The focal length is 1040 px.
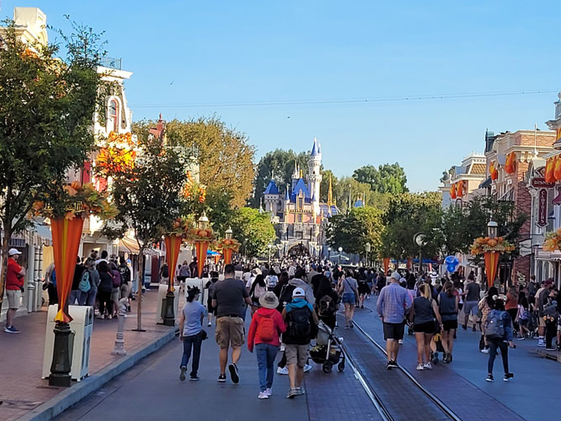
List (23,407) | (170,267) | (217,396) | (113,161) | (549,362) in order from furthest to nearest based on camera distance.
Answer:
(170,267) > (113,161) > (549,362) > (217,396) > (23,407)

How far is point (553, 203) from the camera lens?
48.3m

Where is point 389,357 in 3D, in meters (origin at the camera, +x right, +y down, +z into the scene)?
(2.05, 2.77, 19.69)

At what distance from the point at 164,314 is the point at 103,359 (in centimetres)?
1178

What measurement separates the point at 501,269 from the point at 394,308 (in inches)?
1709

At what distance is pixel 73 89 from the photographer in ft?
44.3

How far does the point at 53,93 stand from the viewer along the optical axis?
13.2 meters

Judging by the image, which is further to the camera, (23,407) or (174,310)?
(174,310)

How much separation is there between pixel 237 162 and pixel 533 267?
1112 inches

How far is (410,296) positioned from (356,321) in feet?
60.1

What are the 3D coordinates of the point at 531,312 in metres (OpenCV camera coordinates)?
(7.96, 3.25, 33.03)

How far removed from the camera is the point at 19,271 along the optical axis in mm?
25924

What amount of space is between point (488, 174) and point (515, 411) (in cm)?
5983

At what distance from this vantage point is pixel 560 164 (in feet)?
144

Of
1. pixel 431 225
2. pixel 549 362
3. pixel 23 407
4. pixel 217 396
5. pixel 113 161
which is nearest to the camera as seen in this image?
pixel 23 407

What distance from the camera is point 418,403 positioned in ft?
48.6

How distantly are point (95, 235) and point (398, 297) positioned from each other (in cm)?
2718

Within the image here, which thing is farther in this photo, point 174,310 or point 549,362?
point 174,310

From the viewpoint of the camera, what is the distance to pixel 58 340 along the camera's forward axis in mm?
14548

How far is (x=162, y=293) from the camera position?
33569mm

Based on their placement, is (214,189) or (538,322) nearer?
(538,322)

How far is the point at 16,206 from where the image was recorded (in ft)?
43.2

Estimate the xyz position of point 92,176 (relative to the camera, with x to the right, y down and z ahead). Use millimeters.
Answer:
(-8430, -1521, 47106)
